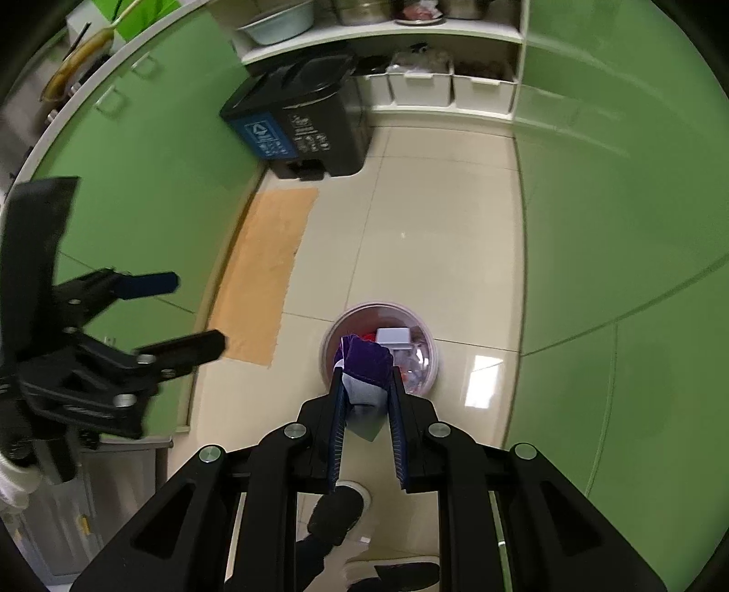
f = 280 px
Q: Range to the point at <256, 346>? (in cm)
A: 78.7 centimeters
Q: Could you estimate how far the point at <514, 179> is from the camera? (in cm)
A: 74.3 centimeters
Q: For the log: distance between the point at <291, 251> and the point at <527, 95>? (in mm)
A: 868 millimeters
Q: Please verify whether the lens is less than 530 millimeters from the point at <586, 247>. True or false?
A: true
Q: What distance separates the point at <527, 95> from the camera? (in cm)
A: 50.9 centimeters
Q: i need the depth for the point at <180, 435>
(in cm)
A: 76.9 centimeters
